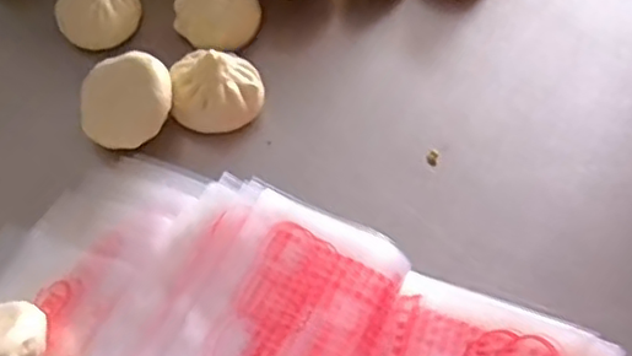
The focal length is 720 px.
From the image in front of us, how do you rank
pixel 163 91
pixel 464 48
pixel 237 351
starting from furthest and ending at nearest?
pixel 464 48
pixel 163 91
pixel 237 351

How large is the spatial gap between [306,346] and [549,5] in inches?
14.95

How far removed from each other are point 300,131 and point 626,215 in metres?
0.253

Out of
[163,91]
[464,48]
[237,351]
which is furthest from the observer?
[464,48]

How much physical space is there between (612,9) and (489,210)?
0.227 meters

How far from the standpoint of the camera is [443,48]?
24.49 inches

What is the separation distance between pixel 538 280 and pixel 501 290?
2.9cm

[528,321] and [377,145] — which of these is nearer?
[528,321]

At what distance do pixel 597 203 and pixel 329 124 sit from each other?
0.211 m

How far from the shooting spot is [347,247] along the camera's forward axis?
493 mm

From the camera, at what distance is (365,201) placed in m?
0.549

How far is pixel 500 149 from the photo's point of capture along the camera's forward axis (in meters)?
0.574

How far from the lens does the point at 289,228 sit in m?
0.500

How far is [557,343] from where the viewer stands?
0.477 m

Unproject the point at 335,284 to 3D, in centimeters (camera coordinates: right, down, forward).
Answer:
(1.2, 6.9, 47.2)

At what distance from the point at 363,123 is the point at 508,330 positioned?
0.200 m

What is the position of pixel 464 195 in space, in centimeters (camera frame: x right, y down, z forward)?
(11.2, 1.3, 55.4)

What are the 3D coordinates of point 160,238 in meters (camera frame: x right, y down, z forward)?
(-0.110, 0.043, 0.505)

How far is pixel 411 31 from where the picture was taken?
2.073ft

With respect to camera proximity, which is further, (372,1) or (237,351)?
(372,1)

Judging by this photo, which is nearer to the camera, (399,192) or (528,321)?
(528,321)

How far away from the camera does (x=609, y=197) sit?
0.559 meters

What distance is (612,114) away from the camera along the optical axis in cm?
58.8
